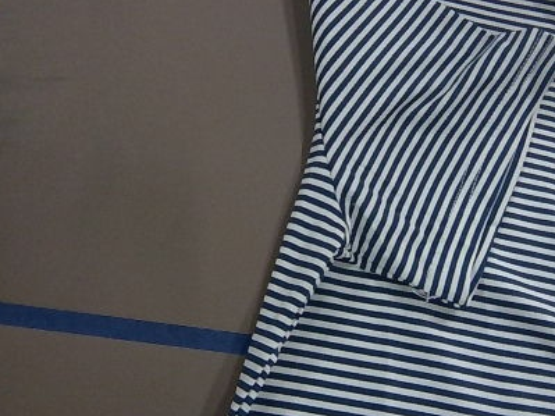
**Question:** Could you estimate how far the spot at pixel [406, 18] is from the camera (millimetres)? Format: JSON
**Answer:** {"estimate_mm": 371}

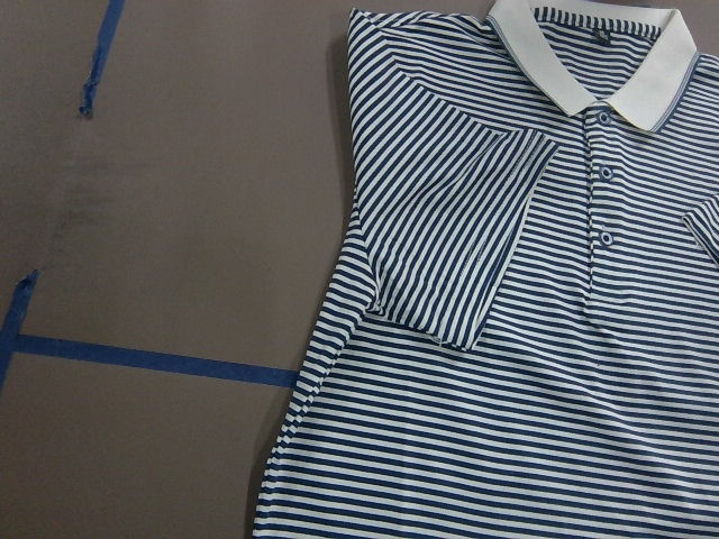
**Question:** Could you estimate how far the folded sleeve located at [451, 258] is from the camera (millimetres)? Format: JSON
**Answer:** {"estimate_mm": 347}

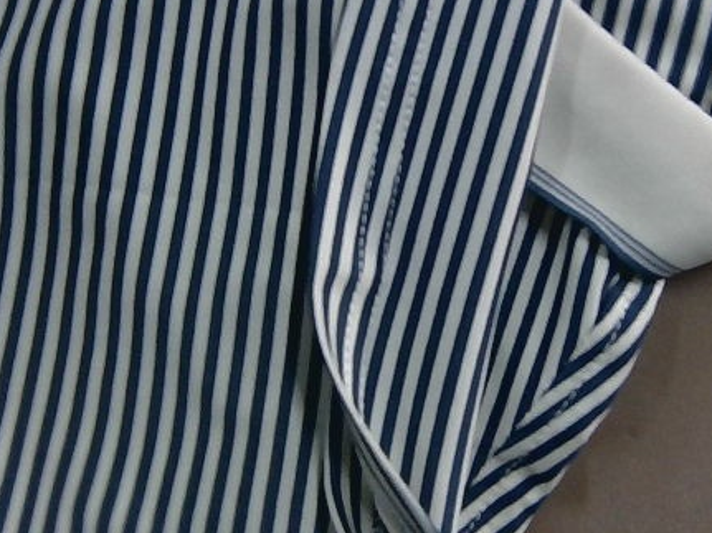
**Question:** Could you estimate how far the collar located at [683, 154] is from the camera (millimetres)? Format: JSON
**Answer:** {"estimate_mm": 170}

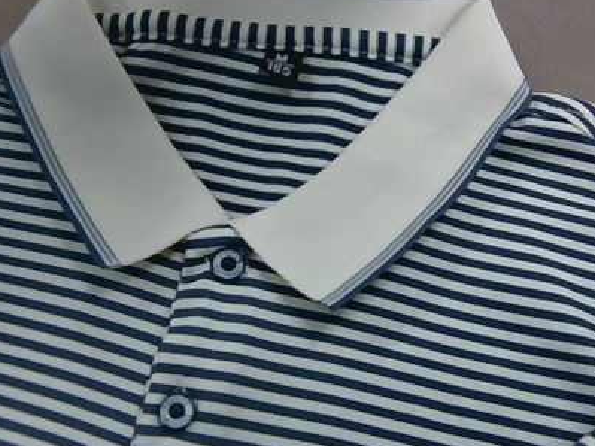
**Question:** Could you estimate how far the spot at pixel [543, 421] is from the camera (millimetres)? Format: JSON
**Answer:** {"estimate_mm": 206}

